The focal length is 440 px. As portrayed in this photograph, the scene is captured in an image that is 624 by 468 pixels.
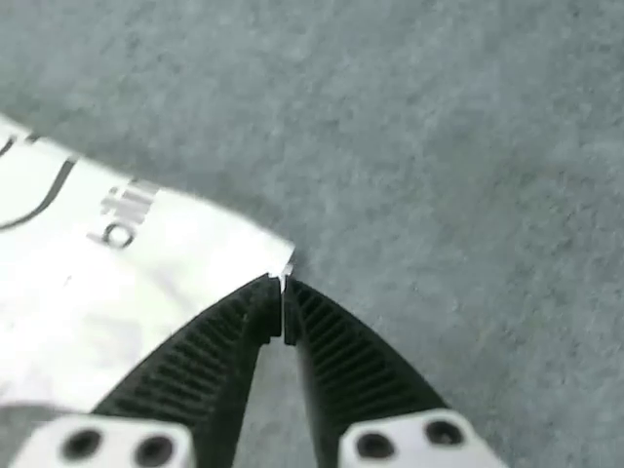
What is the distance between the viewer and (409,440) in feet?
0.24

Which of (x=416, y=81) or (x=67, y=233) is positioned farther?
(x=416, y=81)

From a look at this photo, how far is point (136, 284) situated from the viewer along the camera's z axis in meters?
0.20

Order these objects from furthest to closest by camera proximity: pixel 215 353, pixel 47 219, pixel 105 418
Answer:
pixel 47 219 > pixel 215 353 > pixel 105 418

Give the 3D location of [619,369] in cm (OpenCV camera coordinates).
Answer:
(17.7, 8.0, 25.1)

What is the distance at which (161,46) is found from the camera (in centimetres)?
21.6

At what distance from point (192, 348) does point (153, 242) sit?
0.12 metres

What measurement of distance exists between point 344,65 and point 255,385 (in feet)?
0.56

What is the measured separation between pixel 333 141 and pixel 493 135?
84 millimetres

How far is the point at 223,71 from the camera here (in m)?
0.22

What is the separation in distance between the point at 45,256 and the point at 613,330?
0.973 feet

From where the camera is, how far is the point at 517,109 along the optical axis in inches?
9.17

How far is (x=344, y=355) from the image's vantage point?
9.9cm

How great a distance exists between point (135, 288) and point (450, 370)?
0.17 metres

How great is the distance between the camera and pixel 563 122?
23.6 cm

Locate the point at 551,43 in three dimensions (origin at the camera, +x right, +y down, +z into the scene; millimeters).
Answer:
(127, -97, 231)

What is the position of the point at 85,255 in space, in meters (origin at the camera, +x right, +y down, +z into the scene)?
(-0.100, 0.012, 0.201)

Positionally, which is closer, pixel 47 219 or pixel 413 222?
pixel 47 219

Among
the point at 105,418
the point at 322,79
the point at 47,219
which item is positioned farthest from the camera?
the point at 322,79

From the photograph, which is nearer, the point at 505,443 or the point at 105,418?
the point at 105,418

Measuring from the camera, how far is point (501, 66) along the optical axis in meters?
0.23

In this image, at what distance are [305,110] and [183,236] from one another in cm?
8.7

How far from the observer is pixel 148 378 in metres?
0.09
